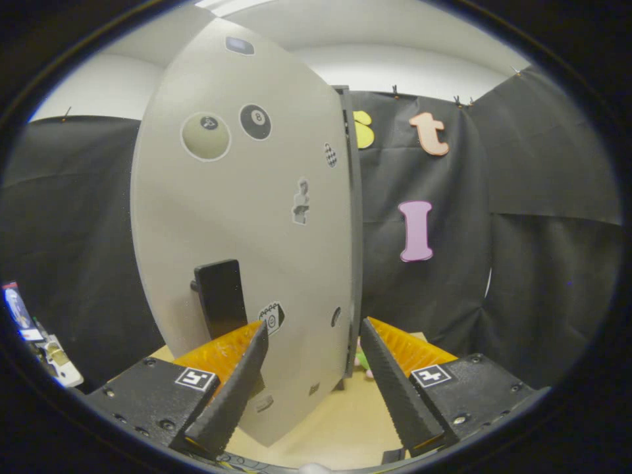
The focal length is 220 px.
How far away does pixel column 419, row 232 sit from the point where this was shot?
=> 35.0 inches
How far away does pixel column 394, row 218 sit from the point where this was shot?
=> 35.7 inches
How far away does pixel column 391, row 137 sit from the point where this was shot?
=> 34.3 inches
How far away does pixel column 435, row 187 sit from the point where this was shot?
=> 33.9 inches
